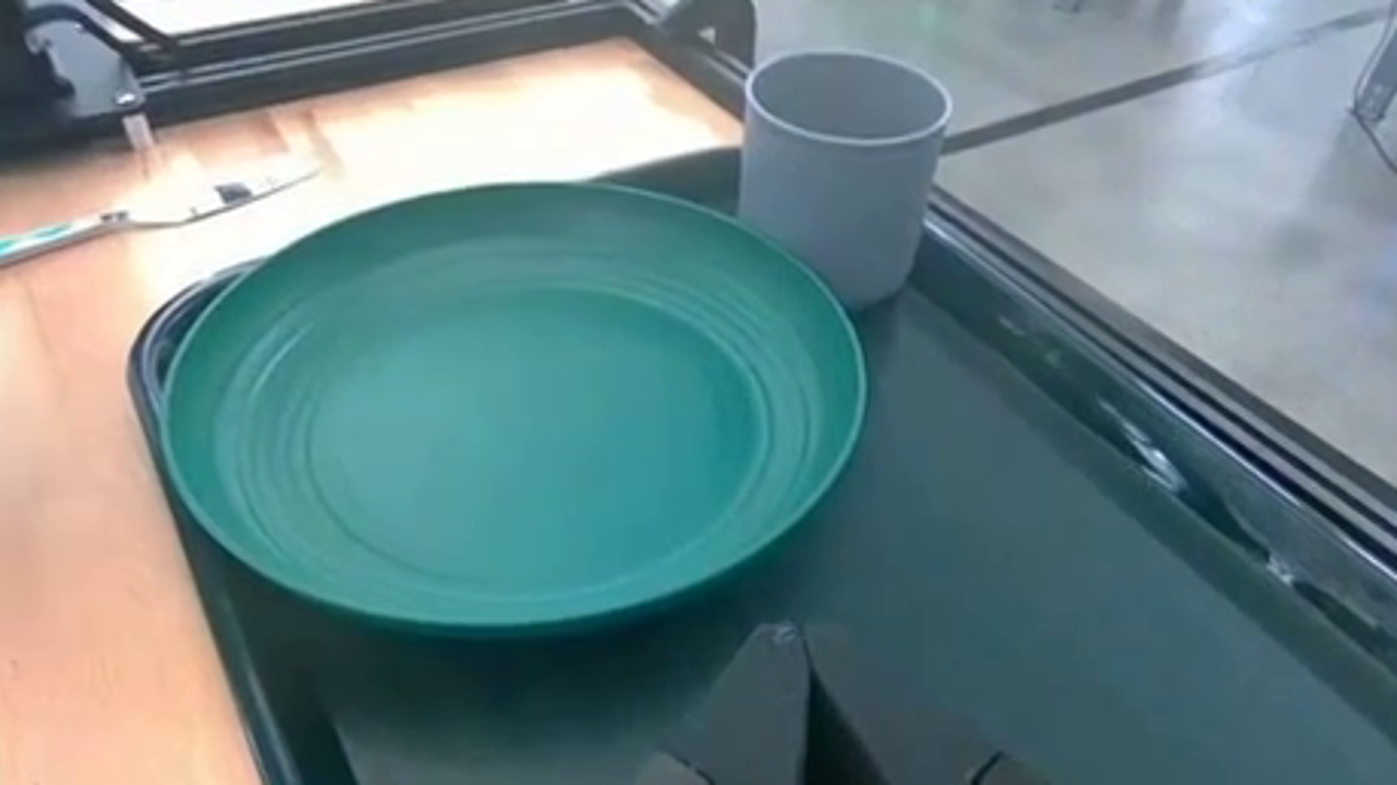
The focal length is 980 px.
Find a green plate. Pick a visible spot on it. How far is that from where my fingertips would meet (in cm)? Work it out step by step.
Where the fingertips would meet: at (801, 691), depth ≈ 10.9 cm
Green plate: at (515, 406), depth ≈ 39.3 cm
Forward = object depth - fingertip depth = 39.3 - 10.9 = 28.4 cm
Right of the fingertips ≈ -8.7 cm
Down from the fingertips ≈ -6.6 cm
Straight-line distance = √(forward² + right² + down²) = √(28.4² + (-8.7)² + (-6.6)²) = 30.4 cm
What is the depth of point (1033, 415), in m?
0.410
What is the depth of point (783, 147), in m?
0.394
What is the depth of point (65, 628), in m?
0.316
